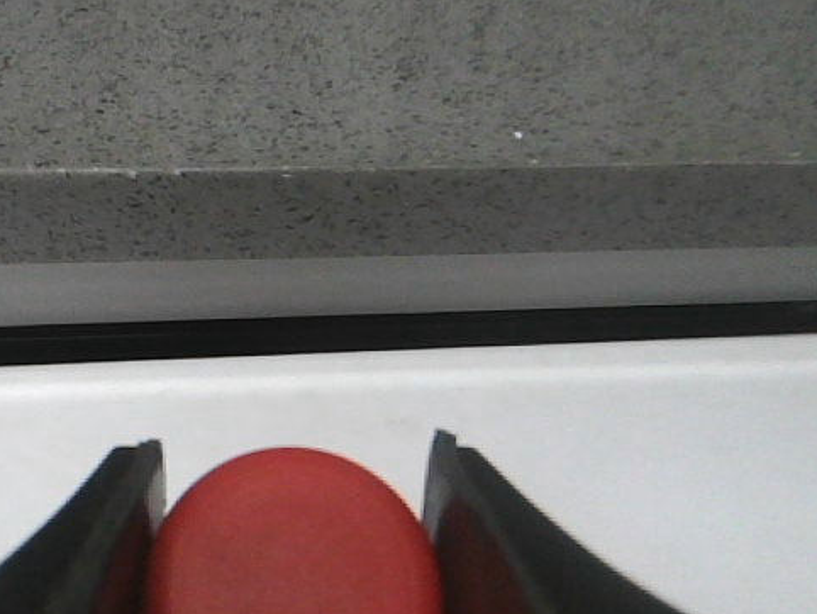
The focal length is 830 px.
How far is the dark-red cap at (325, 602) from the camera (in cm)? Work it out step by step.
Physical size ≈ 3.4 cm
Edge pixels: (148, 602), (439, 602)
Size in the image = 439 - 148 = 291 px
Depth = focal length * physical size / size in the image = 830 * 3.4 / 291 = 9.7 cm
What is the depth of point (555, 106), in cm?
29.4
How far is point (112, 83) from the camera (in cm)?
28.9
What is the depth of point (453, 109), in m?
0.29
